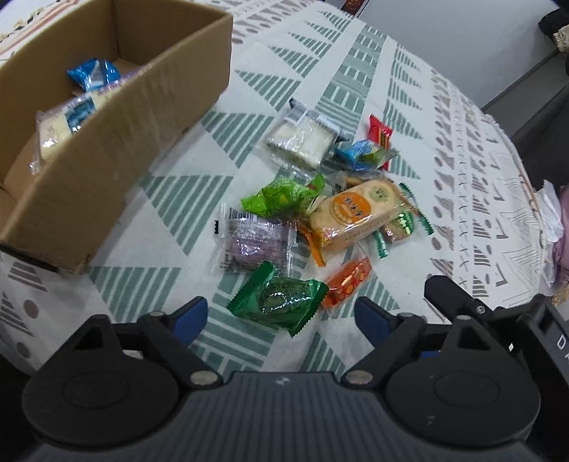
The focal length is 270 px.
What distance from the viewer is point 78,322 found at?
14.1 centimetres

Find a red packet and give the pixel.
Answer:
(381,132)

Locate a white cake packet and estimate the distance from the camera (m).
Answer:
(302,140), 0.212 m

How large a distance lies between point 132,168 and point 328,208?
0.457 feet

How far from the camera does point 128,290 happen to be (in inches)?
6.23

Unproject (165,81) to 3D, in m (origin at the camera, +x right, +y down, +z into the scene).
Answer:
(-0.065, -0.087, 0.119)

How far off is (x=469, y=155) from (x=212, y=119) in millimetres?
410

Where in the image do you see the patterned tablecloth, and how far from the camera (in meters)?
(320, 64), 0.301 meters

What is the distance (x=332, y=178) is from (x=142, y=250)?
0.166 meters

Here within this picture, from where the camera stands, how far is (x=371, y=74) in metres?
0.334

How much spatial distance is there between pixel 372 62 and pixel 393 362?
0.454 metres

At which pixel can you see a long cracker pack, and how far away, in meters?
(359,213), 0.191 meters

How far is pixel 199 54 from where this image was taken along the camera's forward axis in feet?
0.424

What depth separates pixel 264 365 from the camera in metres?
0.172

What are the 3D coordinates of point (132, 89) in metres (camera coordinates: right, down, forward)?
(-0.073, -0.072, 0.099)

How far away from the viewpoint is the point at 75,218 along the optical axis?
11.0 cm

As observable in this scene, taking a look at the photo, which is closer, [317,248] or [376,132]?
[317,248]

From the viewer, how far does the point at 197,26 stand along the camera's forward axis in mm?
143

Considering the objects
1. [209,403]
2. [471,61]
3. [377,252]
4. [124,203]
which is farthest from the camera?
[471,61]

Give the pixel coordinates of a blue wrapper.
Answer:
(359, 153)

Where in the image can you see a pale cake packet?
(64,124)

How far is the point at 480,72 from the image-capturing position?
0.933 meters
